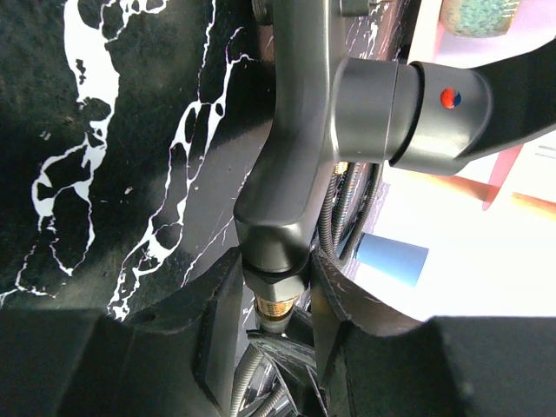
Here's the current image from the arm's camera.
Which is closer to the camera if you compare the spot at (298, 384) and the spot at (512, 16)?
The spot at (298, 384)
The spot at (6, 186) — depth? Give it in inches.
Roughly 3.4 in
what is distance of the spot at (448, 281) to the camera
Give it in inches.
Roughly 31.9 in
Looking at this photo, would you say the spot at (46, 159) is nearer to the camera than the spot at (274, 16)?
Yes
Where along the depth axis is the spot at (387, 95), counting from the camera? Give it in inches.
Roughly 5.6 in
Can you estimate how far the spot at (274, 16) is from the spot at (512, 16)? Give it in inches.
Roughly 16.6 in
